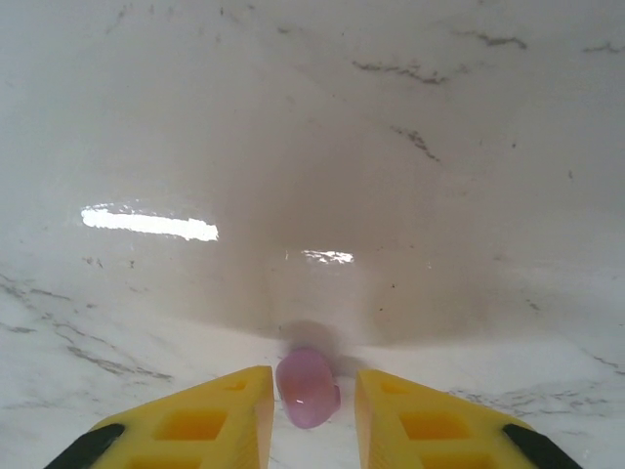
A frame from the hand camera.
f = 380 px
Depth-wise, which is further back, pixel column 328, row 22 or pixel column 441, row 335?
pixel column 441, row 335
Guess how far the pink earbud located at column 306, row 382 is from the lens. (in m)
0.094
Determine the distance from the pink earbud located at column 306, row 382 to pixel column 532, row 117. (in m)
0.076
Looking at this photo, what's the depth of pixel column 348, row 185? (in m)
0.079
what depth is pixel column 193, row 301 at
(in m)
0.097
What's the camera's distance to pixel column 473, row 169? (in m)
0.076
Tell me how far into the scene pixel column 532, row 117 sits, measured from the camera. (in m)
0.071
distance from camera to pixel column 202, row 155? (in m)
0.077
